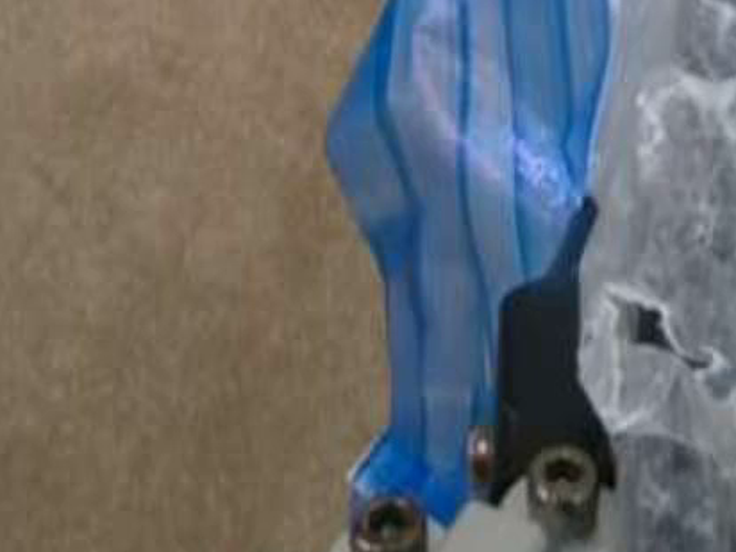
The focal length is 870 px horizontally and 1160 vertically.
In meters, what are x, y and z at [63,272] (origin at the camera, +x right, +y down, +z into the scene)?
(-0.153, -0.001, 0.488)

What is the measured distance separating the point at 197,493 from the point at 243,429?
1.25 inches

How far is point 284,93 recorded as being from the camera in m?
0.539

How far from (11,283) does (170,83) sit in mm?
124

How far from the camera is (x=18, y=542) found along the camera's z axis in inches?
16.77

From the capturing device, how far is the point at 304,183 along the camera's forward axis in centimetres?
51.2

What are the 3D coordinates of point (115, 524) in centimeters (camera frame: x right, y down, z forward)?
(-11.3, 8.6, 43.0)

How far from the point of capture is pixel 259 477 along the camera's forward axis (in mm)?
439

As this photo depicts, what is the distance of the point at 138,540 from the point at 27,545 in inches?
1.84

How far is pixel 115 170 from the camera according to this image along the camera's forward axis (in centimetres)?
51.6

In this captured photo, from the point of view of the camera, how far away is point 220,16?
0.566 meters

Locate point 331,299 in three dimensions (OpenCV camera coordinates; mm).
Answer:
(-17, 9, 480)

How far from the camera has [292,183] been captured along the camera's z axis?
51.2 cm

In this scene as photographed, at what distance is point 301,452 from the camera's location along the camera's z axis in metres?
0.444

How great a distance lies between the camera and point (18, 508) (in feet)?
1.419

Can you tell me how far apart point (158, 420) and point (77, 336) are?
0.056 metres
